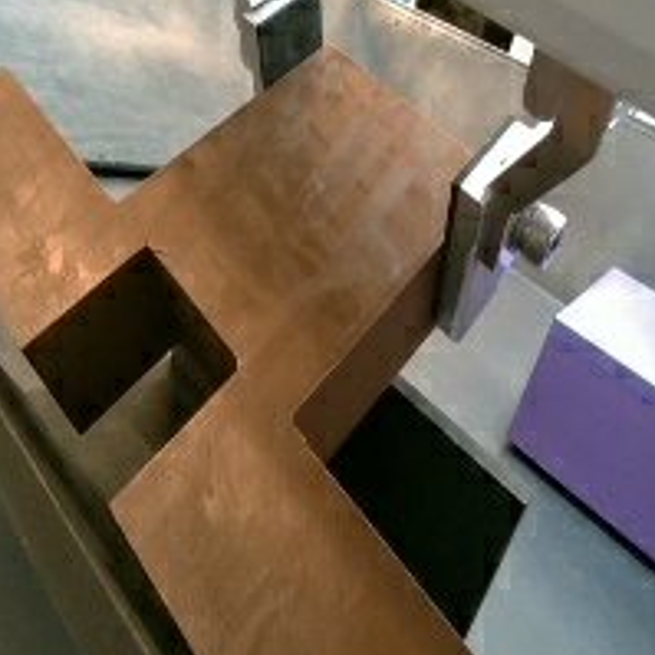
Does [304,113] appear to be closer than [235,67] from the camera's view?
Yes

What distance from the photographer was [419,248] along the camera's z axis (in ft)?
0.359

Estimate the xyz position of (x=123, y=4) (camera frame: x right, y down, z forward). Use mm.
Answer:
(-132, -157, 334)

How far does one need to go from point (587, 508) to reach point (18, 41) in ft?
1.107

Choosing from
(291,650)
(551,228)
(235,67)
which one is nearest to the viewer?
(291,650)

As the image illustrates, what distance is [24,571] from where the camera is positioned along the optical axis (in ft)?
0.390

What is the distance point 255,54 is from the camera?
13.1 centimetres

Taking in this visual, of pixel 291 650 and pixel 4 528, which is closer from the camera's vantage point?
pixel 291 650

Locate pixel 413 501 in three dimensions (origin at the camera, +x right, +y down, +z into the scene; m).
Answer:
(0.022, 0.034, 0.133)

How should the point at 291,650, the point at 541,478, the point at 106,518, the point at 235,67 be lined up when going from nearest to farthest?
the point at 291,650
the point at 106,518
the point at 541,478
the point at 235,67

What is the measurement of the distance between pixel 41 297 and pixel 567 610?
0.581 feet

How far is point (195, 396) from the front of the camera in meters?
0.172

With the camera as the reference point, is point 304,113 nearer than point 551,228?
No

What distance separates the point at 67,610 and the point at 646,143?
0.538 metres

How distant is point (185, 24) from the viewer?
1.227 feet

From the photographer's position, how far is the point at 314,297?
10.5 cm

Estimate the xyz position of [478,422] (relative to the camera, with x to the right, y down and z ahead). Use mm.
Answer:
(75, 36, 254)

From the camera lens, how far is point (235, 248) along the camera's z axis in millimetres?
110

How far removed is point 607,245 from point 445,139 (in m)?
0.425

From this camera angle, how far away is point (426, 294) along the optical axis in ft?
0.381

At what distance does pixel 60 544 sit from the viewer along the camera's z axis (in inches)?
3.19

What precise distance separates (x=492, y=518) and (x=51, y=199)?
0.116 m
